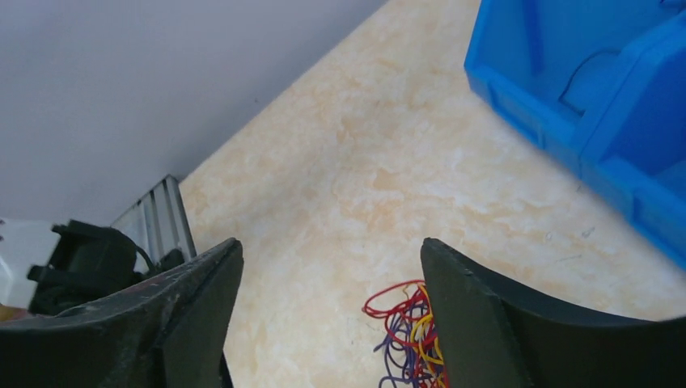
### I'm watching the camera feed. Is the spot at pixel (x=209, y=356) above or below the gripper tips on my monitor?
Below.

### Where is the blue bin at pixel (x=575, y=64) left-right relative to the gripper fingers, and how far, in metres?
Right 0.231 metres.

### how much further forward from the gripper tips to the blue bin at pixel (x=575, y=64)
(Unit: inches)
9.3 inches.

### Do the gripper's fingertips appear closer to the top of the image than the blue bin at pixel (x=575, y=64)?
No.

